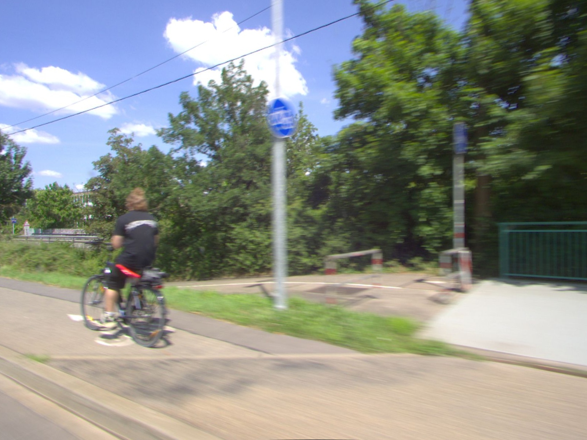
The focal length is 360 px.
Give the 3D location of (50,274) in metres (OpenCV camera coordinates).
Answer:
(-6.40, 1.39, 9.87)

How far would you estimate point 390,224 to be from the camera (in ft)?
35.0

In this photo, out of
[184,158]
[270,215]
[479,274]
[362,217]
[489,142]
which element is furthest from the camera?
[184,158]

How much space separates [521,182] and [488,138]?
57.1 inches

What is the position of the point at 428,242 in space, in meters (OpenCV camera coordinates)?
(3.78, 0.61, 9.90)

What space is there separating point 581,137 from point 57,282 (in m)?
11.8

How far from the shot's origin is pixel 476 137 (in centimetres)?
922

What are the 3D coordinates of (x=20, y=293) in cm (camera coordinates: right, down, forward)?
(-531, 137, 730)

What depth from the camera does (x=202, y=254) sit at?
16.5 m

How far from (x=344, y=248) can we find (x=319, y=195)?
84.9 inches

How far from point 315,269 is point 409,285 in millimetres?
4454

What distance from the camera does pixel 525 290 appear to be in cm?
707

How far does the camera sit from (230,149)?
17481 millimetres

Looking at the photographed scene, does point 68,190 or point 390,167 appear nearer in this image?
point 390,167

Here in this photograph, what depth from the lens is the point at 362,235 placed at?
37.1ft

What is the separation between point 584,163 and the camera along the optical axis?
24.3 feet

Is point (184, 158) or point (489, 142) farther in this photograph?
point (184, 158)

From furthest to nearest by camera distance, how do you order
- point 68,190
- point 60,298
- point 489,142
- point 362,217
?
point 68,190 > point 362,217 > point 489,142 > point 60,298

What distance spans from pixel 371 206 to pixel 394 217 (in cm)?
86

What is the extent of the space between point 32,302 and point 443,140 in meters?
9.88

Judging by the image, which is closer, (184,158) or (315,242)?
(315,242)

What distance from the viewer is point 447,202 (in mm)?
10741

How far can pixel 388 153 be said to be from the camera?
9571 mm
